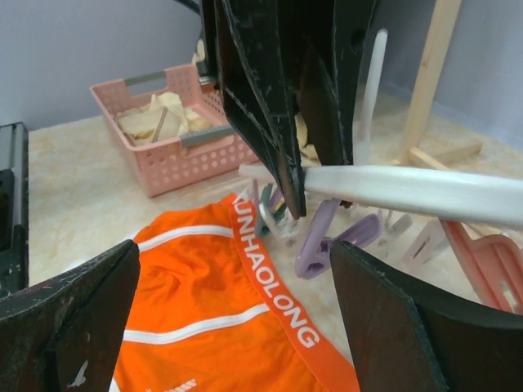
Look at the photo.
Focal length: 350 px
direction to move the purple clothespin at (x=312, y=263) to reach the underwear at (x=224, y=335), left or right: left
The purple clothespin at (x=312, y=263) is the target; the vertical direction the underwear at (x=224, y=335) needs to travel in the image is up.
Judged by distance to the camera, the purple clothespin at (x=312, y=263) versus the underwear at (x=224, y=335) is closer.
